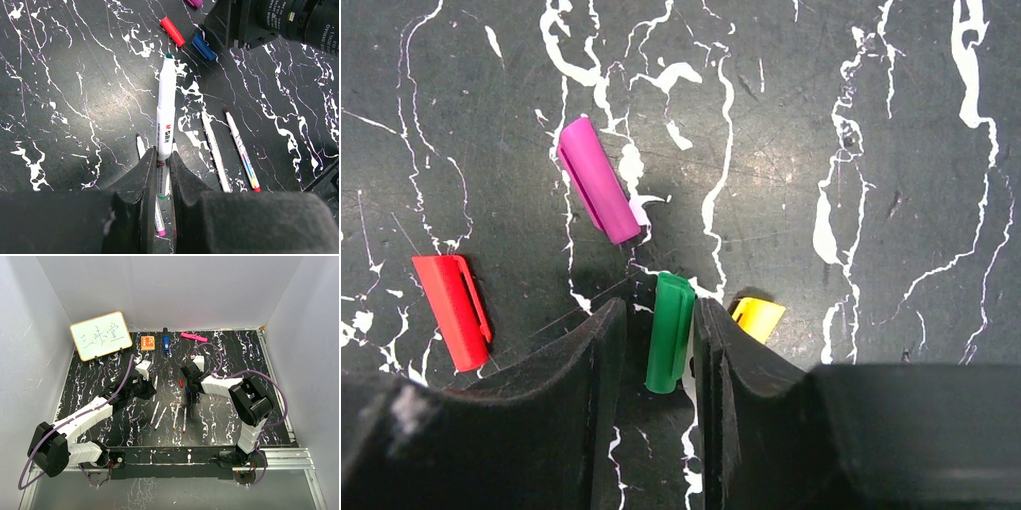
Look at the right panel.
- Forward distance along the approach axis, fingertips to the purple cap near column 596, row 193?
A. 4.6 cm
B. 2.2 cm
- B
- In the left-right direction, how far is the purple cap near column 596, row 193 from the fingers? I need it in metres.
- 0.019 m left.
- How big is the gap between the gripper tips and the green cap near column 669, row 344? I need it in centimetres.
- 1.4 cm.
